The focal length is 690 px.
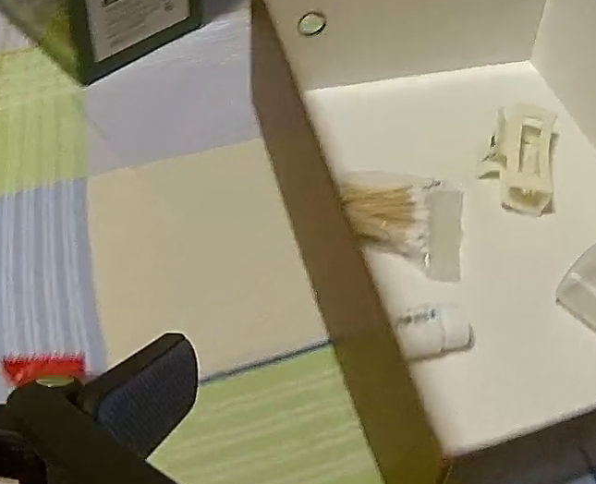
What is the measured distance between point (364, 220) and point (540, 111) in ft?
0.539

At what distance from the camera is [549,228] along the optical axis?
43.4cm

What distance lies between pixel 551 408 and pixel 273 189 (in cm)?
22.4

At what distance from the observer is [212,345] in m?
0.383

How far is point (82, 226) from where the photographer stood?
434mm

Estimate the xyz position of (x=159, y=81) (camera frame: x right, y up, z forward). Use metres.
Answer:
(-0.112, 0.123, 0.526)

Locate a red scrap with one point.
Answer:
(39, 369)

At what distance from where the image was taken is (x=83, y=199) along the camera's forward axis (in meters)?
0.449

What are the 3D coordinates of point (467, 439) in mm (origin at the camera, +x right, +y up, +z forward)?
(85, -104, 343)

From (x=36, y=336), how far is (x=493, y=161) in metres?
0.319

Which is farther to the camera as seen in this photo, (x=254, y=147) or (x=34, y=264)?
(x=254, y=147)

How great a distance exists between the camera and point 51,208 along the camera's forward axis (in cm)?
44.3

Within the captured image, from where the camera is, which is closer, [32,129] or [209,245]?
[209,245]

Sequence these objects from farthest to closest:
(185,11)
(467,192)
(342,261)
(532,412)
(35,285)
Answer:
(185,11), (467,192), (35,285), (532,412), (342,261)

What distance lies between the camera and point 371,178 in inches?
17.23

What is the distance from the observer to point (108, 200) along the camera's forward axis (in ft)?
1.471

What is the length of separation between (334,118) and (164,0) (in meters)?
0.173

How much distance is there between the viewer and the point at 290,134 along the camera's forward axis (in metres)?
0.379

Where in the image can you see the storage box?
(339,179)
